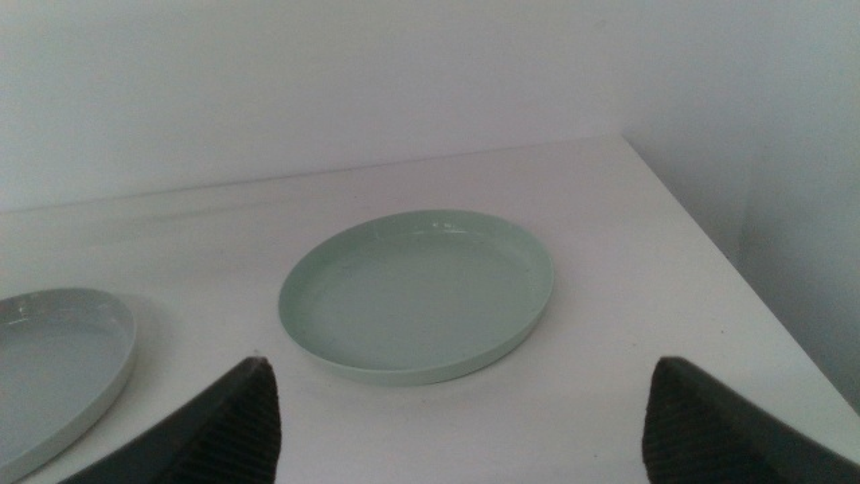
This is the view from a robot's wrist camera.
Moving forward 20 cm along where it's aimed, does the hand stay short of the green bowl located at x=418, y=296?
Yep.

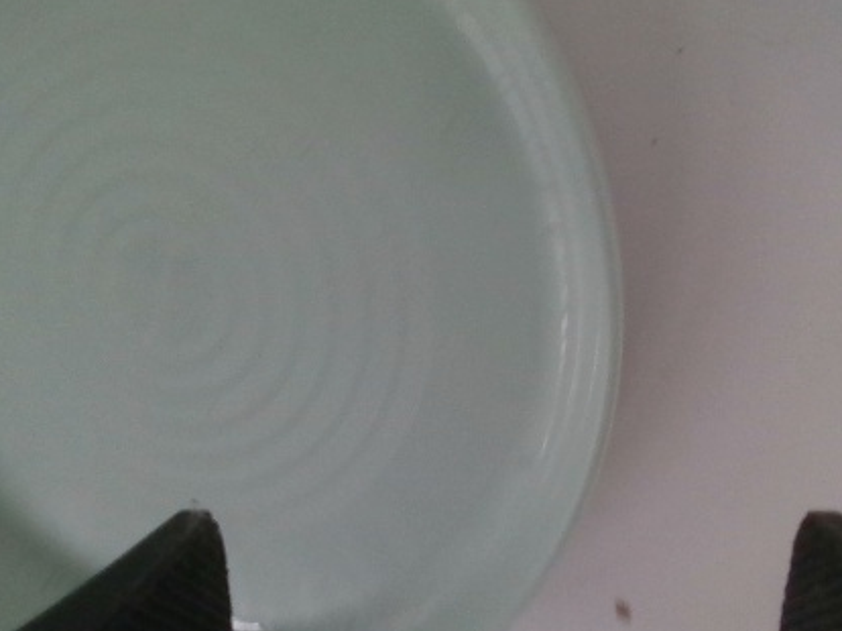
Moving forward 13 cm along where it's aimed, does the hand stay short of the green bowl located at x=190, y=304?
Nope.

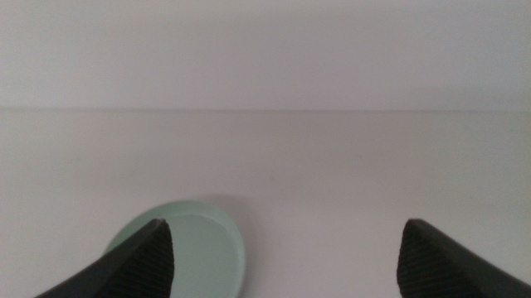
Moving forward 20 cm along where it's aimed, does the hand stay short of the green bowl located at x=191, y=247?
Yep.

